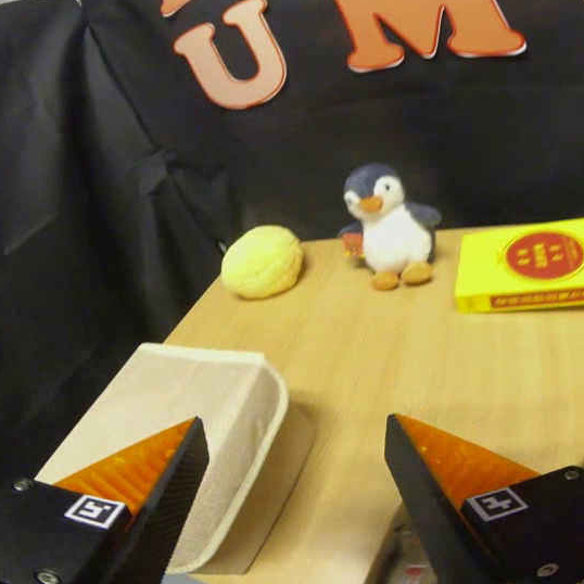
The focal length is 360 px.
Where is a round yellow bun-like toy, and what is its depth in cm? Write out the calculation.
Location: (264, 256)
Edges: (223, 262), (302, 262)
Span in pixels = 302 - 223 = 79 px
Actual span ≈ 15.3 cm
Depth = focal length * actual span / span in pixels = 360 * 15.3 / 79 = 69.7 cm
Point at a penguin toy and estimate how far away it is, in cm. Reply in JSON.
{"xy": [394, 227], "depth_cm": 57.2}
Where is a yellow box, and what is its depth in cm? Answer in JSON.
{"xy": [538, 265], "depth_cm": 43.1}
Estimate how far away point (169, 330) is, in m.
1.106
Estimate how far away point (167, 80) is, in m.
0.787
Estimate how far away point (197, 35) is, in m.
0.649
